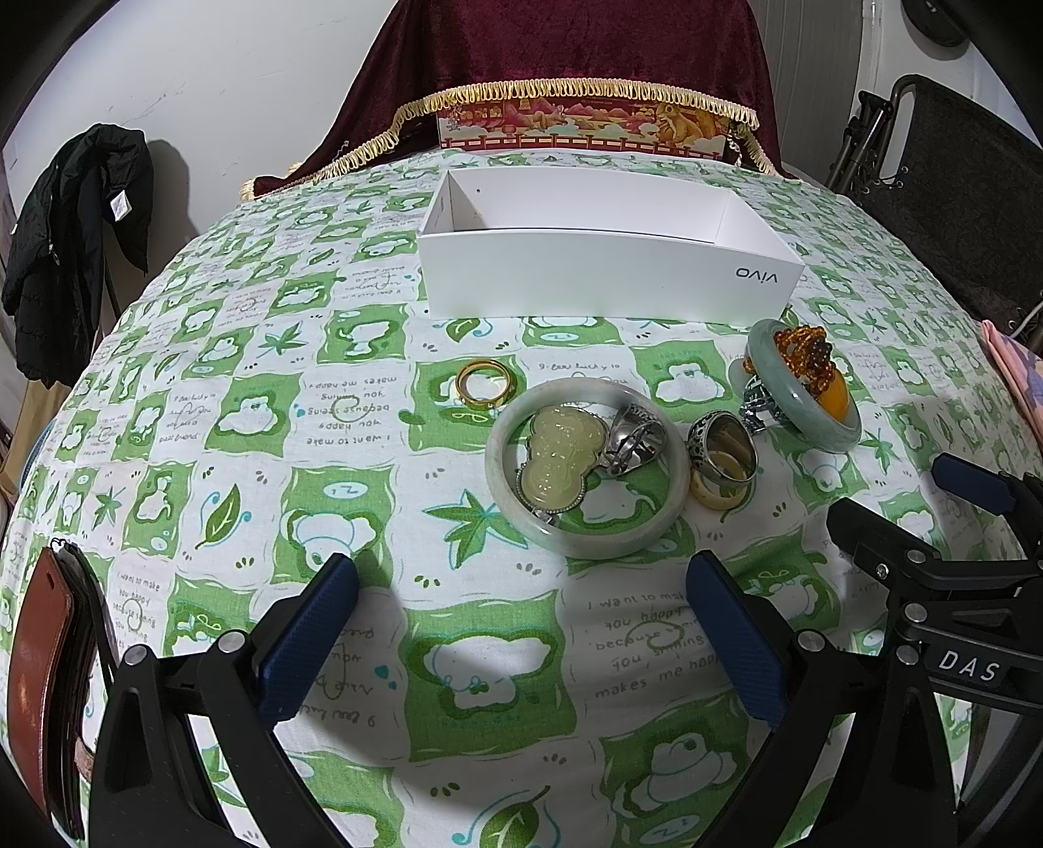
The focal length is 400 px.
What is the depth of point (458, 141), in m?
0.42
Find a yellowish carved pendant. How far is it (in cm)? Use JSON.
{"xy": [566, 443], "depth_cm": 14.0}
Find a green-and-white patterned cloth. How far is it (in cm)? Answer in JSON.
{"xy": [269, 413], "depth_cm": 14.6}
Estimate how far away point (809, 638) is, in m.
0.06
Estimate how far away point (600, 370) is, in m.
0.16
